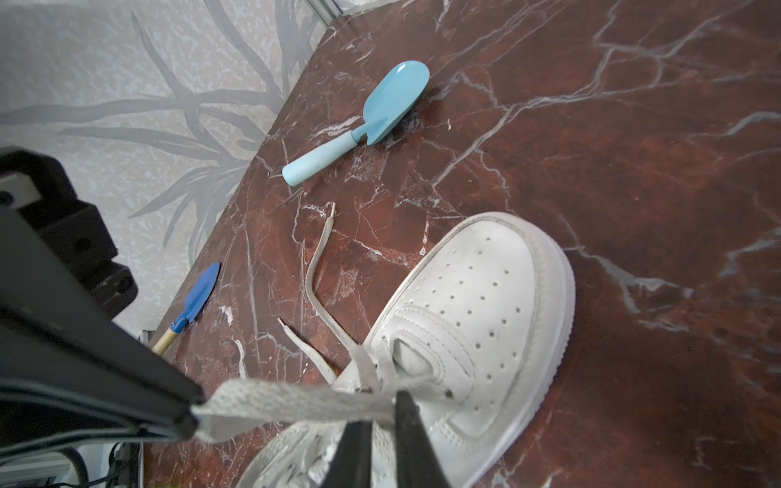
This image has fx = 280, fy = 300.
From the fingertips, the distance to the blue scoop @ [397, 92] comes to 27.4 centimetres.
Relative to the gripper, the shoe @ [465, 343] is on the right.
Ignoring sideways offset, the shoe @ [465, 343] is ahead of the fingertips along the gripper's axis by 2.2 centimetres.
